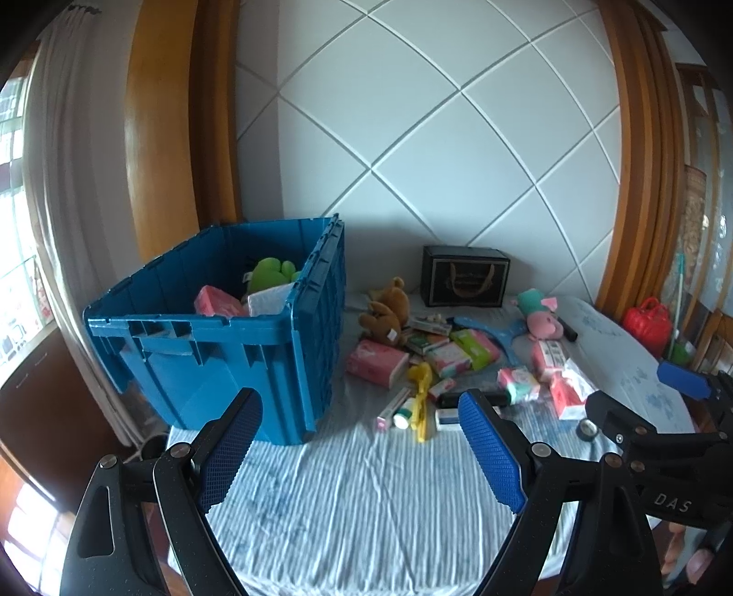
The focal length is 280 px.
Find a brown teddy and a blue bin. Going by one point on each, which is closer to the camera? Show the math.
Brown teddy: at (385, 329), depth: about 67.2 cm
Blue bin: at (189, 363), depth: about 35.4 cm
Compare the depths: 35.4 < 67.2
Closer: blue bin
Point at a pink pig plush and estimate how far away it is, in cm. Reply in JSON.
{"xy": [543, 325], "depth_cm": 70.3}
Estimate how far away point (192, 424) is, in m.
0.462
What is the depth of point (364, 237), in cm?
94.4
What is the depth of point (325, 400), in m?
0.436
